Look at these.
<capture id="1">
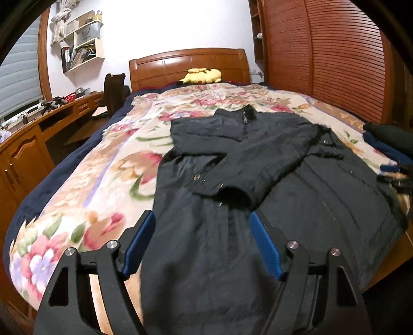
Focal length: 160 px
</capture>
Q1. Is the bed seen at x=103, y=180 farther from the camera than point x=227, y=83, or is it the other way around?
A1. point x=227, y=83

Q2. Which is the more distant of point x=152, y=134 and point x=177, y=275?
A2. point x=152, y=134

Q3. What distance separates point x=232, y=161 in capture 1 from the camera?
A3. 0.297 meters

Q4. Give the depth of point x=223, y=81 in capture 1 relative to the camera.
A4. 1.514 meters

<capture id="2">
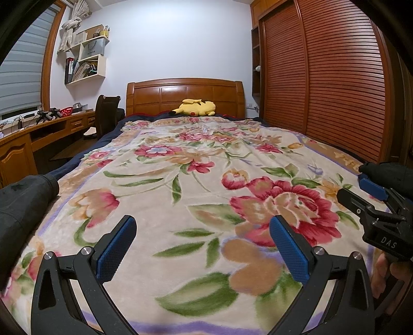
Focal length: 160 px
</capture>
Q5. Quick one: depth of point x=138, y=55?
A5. 1.408 meters

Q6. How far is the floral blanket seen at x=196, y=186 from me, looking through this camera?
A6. 0.410 meters

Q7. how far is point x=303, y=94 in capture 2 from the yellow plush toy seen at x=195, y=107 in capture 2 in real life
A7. 1.043 meters

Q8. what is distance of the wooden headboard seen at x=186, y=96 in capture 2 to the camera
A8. 1.669 meters

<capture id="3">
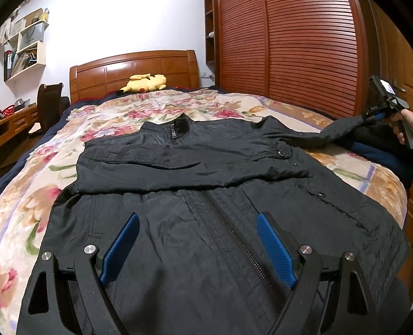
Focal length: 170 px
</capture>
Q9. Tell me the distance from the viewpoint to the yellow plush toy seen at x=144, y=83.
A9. 1.368 meters

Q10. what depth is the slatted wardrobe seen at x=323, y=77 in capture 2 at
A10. 0.701 meters

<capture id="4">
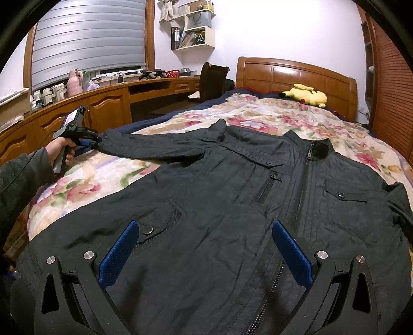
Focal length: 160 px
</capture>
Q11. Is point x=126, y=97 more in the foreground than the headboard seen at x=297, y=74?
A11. yes

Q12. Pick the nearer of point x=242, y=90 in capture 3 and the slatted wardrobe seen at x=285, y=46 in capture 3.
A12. the slatted wardrobe seen at x=285, y=46 in capture 3

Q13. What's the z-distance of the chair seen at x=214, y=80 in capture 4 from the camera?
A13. 1.298 meters

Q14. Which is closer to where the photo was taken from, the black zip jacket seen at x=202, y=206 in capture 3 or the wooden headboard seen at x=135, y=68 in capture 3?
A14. the black zip jacket

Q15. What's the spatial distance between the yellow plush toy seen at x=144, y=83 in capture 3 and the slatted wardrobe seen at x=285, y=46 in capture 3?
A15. 1.213 meters

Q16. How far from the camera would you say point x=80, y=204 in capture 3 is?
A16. 0.221 meters

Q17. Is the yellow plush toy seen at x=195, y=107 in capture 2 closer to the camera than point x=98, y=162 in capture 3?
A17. no

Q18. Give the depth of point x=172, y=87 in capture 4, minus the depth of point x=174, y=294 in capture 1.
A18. 1.362 meters

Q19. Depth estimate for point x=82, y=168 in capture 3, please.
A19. 0.286 meters

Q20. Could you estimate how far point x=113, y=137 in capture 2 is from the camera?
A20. 0.970 meters

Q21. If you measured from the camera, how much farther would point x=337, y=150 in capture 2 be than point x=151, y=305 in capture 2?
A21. 0.446 meters

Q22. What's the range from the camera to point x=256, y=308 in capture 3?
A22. 0.098 meters

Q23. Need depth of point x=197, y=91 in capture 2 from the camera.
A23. 1.681 meters

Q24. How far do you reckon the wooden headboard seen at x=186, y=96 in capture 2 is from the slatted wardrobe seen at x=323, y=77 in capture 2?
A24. 1.413 meters

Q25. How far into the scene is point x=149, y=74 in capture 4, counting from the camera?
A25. 1.471 meters

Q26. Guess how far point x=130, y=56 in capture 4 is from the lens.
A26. 1.379 meters

